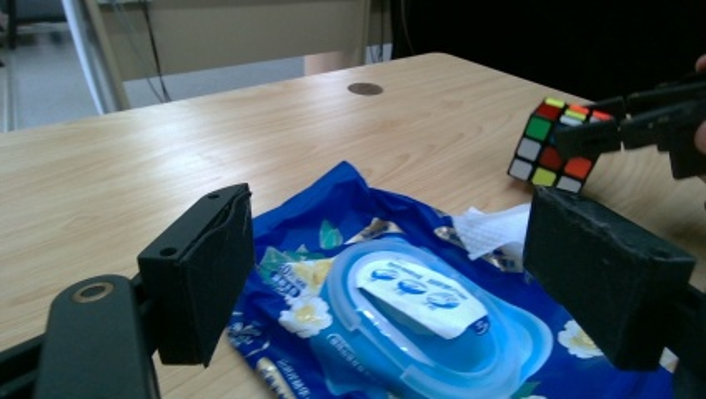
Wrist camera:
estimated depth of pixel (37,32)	295.2cm.
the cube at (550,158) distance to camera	29.0cm.
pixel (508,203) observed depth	29.2cm.
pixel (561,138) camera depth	25.9cm.
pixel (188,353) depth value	7.1cm.
